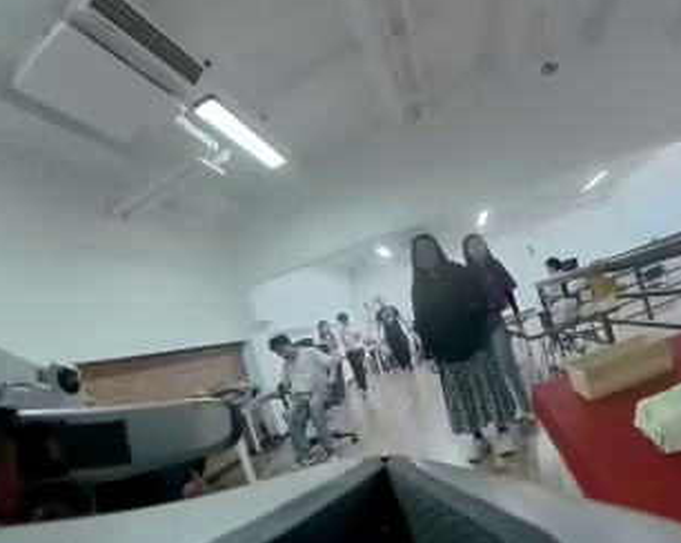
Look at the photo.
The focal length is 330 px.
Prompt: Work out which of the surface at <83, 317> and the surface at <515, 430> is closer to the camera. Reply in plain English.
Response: The closer one is the surface at <515, 430>.

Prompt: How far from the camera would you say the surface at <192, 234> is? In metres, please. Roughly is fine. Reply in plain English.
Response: Close to 4.1 m.

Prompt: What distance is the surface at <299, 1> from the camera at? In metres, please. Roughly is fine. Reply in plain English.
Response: Estimated at 2.2 m.

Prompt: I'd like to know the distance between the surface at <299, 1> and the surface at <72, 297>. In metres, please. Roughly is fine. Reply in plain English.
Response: roughly 3.0 m

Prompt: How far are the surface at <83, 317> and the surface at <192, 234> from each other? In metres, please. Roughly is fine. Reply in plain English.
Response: roughly 1.9 m

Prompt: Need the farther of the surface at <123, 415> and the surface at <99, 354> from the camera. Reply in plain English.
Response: That would be the surface at <99, 354>.

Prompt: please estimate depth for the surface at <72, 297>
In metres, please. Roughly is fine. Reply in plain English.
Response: Around 2.4 m.

